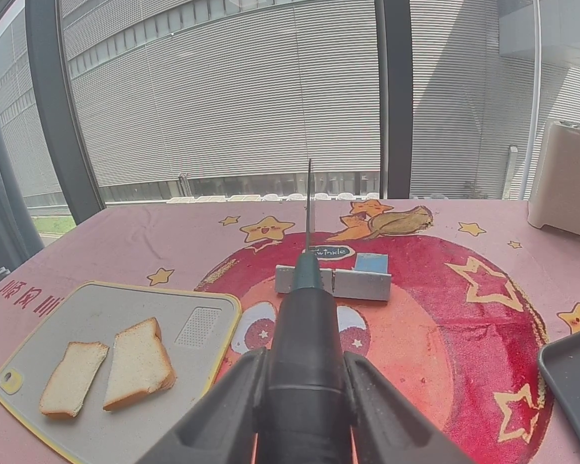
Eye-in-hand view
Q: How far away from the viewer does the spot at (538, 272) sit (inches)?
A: approx. 9.0 inches
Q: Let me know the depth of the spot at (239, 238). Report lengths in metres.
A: approx. 0.392 metres
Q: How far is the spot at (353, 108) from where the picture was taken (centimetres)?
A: approx. 77.3 centimetres
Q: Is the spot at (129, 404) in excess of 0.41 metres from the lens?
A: no
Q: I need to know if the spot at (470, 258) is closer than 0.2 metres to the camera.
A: no
